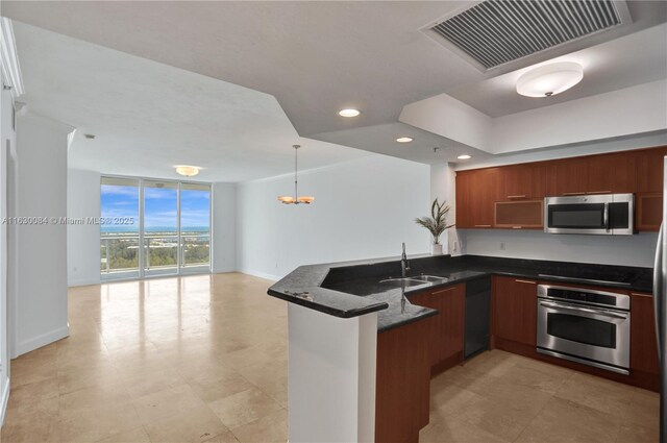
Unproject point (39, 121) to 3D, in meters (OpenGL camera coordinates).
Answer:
(-3.54, 1.20, -4.03)

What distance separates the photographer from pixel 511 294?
3.76m

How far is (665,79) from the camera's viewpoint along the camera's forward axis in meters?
2.85

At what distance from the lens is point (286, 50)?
64.7 inches

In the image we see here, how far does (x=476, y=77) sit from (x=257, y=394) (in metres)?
2.97

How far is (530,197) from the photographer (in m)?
3.93

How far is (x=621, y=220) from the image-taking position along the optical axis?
10.6 feet

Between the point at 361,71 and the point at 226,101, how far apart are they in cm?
209

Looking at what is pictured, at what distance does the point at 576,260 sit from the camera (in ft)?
12.7

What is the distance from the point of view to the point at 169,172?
326 inches

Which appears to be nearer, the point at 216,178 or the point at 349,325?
the point at 349,325

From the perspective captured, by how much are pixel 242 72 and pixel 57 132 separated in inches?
152

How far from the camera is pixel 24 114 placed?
3711 millimetres

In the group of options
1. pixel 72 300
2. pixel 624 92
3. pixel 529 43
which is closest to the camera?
pixel 529 43

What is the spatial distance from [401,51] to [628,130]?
272 cm

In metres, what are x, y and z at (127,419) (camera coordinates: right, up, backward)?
(-1.58, -1.52, -2.57)

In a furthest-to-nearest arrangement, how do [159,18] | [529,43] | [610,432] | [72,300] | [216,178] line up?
[216,178], [72,300], [610,432], [529,43], [159,18]

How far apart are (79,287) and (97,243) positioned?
1111 millimetres

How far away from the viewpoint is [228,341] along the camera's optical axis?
4273 mm

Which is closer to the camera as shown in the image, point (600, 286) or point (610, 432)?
point (610, 432)

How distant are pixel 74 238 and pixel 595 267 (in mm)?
10080

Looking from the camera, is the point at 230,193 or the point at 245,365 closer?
the point at 245,365

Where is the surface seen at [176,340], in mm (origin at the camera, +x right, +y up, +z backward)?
(-2016, -1527, -4309)
